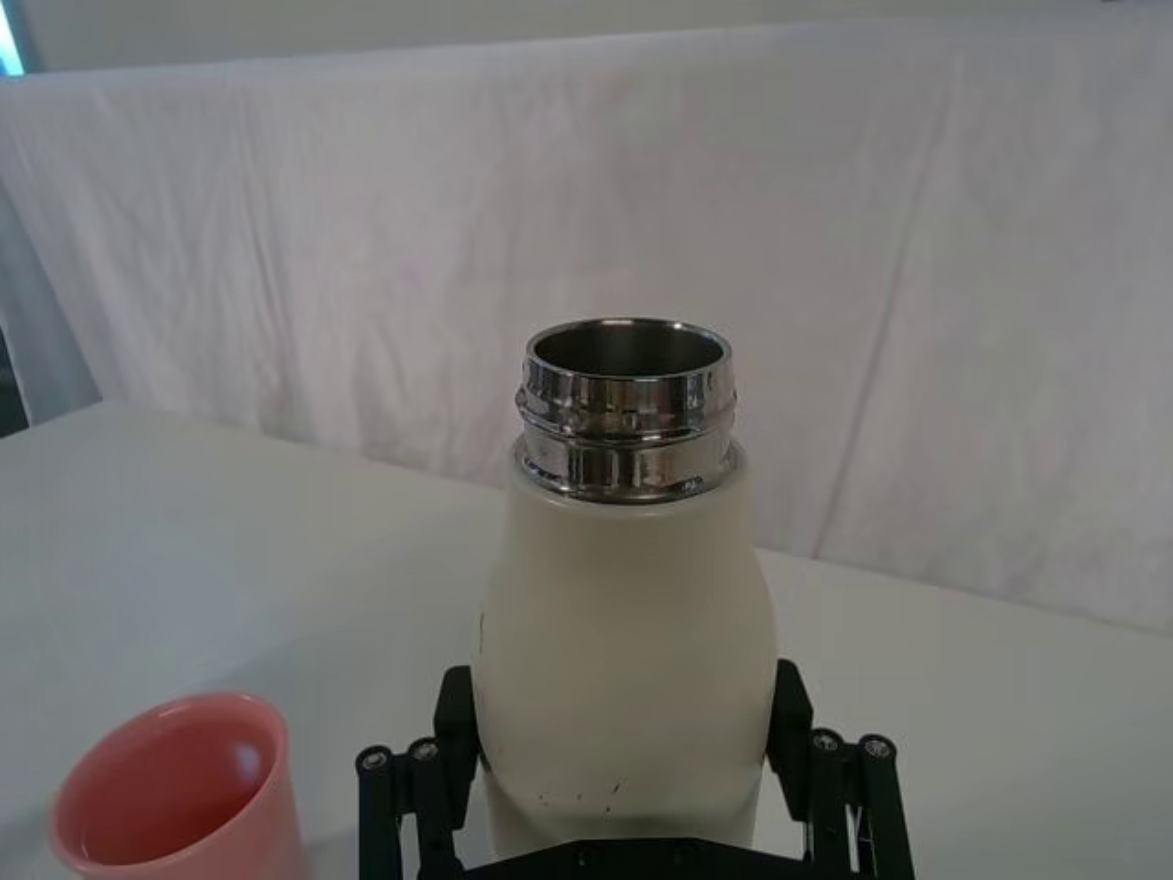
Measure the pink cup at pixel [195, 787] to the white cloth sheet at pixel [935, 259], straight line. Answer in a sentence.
The distance of the pink cup at pixel [195, 787] from the white cloth sheet at pixel [935, 259] is about 17.5in.
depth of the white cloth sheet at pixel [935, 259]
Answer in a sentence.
Seen from the camera, the white cloth sheet at pixel [935, 259] lies at a depth of 16.5in.
